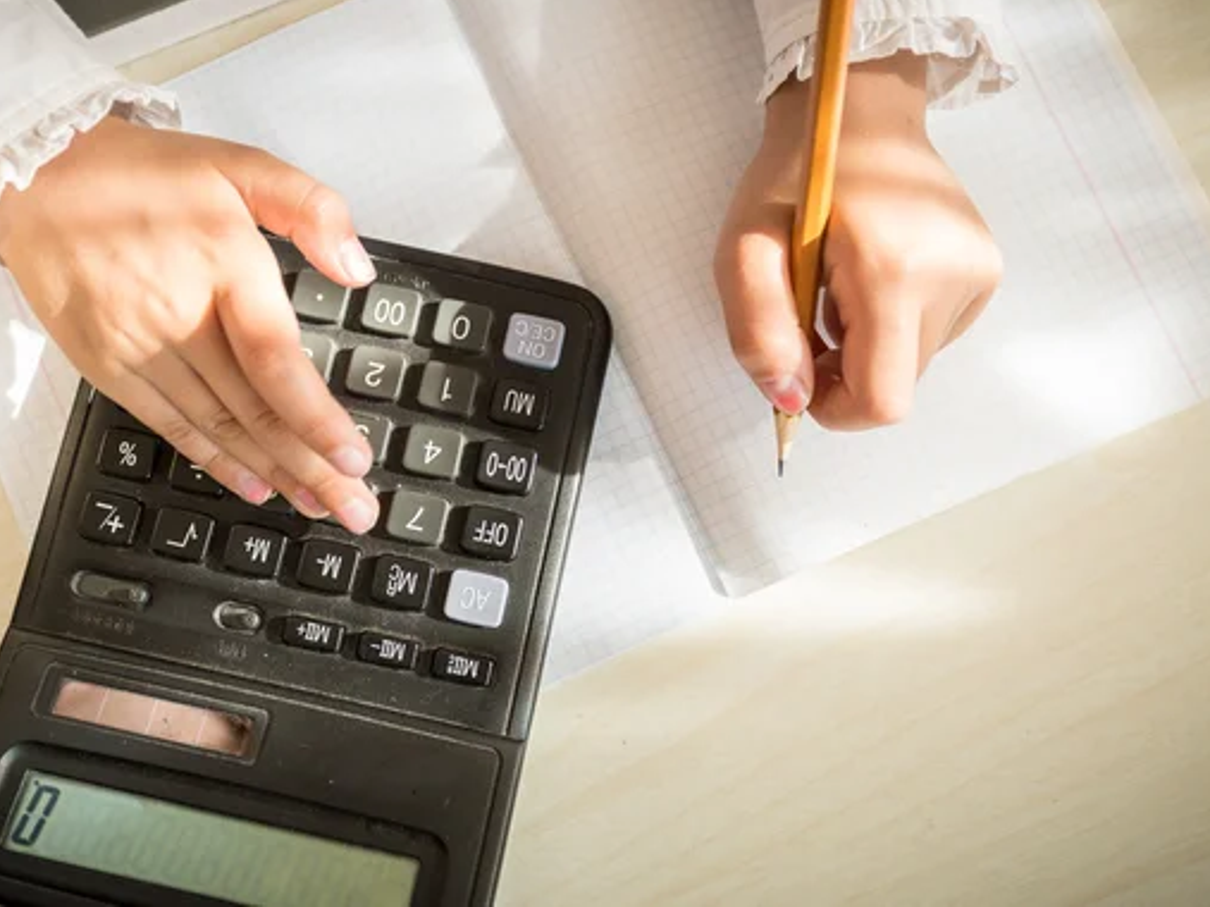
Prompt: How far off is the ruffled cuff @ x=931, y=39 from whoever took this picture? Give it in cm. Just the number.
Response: 44.5

